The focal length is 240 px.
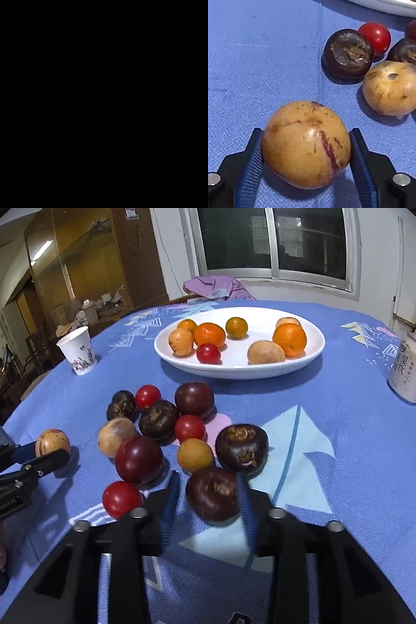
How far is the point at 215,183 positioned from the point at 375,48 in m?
0.16

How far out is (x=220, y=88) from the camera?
16.9cm

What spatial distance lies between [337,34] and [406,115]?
8.3 centimetres

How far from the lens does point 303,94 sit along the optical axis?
17.4cm

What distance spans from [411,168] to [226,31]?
0.649 feet

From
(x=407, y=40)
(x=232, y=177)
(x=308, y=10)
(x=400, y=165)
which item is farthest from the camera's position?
(x=308, y=10)

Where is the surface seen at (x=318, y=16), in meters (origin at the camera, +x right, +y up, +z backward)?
(0.007, 0.092, -0.238)

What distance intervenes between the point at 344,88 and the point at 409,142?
6.5 centimetres

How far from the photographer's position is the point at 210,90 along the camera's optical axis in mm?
167

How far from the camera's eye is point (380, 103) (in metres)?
0.15

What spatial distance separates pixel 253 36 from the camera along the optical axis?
209 millimetres

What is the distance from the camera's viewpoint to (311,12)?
24.2 cm

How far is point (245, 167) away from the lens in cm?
8.8

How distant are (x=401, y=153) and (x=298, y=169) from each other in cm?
8.4

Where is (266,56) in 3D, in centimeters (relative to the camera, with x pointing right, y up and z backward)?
(-3.9, 3.9, -19.4)

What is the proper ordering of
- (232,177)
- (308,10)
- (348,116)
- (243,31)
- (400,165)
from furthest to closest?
1. (308,10)
2. (243,31)
3. (348,116)
4. (400,165)
5. (232,177)

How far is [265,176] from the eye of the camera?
5.25 inches

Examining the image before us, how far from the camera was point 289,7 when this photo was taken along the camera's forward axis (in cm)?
24.7

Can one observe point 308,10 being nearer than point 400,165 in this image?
No

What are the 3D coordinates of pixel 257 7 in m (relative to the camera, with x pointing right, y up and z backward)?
(-0.060, 0.106, -0.241)

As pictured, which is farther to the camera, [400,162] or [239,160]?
[400,162]

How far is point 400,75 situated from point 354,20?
4.65 inches

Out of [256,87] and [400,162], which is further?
[256,87]
